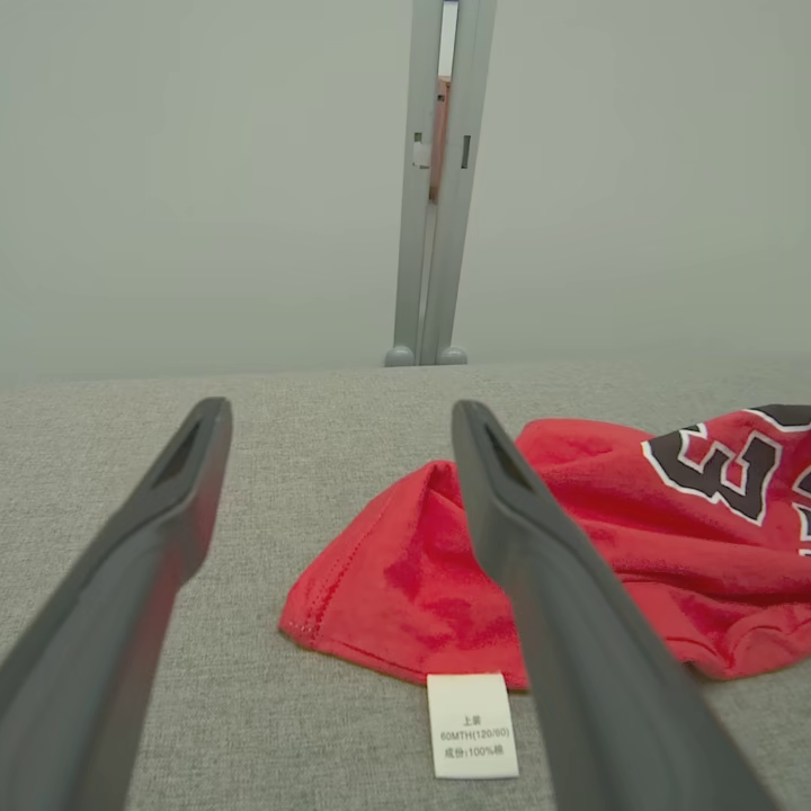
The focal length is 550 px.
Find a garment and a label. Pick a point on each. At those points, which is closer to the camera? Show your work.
Garment: at (802, 531), depth ≈ 23.8 cm
Label: at (472, 728), depth ≈ 17.4 cm
Depths: 17.4 < 23.8
Closer to the camera: label
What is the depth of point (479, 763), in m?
0.168
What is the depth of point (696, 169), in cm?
63.2
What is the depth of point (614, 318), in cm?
72.3
